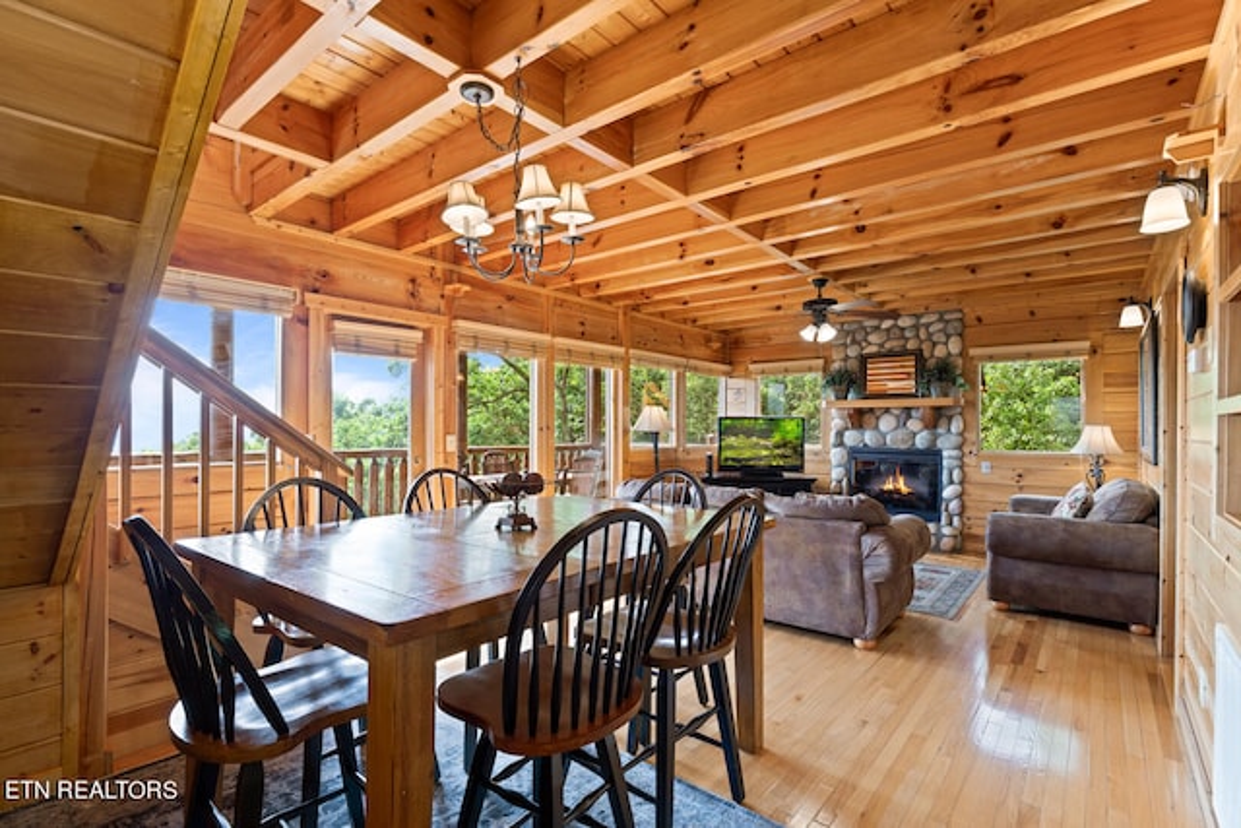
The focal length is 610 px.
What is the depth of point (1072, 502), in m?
4.17
